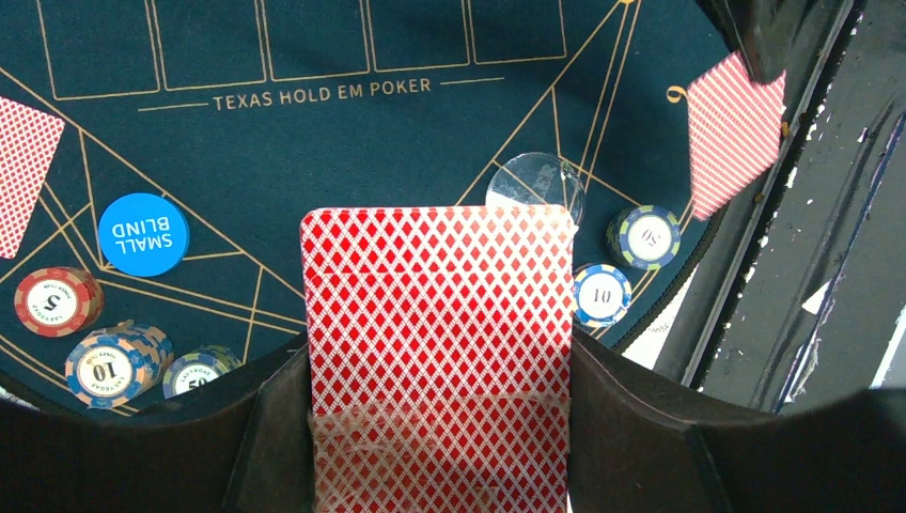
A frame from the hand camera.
Q: How far into the scene is the blue small-blind disc, counting from the camera, in cm? Number only.
A: 27.2
Q: Jaw opening for the blue small-blind disc, in cm? Number only.
A: 5.1
